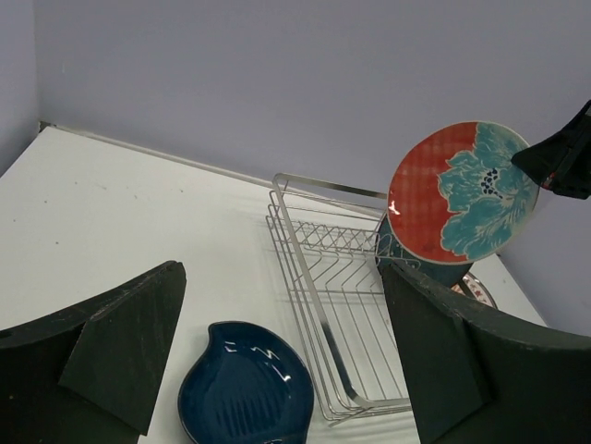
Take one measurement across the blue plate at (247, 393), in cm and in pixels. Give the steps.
Actual span ≈ 15.2 cm
Opposite edges: (183, 382), (311, 382)
Span in pixels = 311 - 183 = 128 px
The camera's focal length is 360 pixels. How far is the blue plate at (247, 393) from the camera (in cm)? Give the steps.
Distance = focal length × actual span / span in pixels = 360 × 15.2 / 128 = 42.8 cm
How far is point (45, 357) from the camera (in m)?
0.069
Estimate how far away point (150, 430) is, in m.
0.363
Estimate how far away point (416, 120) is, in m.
0.757
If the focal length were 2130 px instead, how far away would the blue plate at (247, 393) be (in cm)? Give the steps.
Distance = focal length × actual span / span in pixels = 2130 × 15.2 / 128 = 252.9 cm
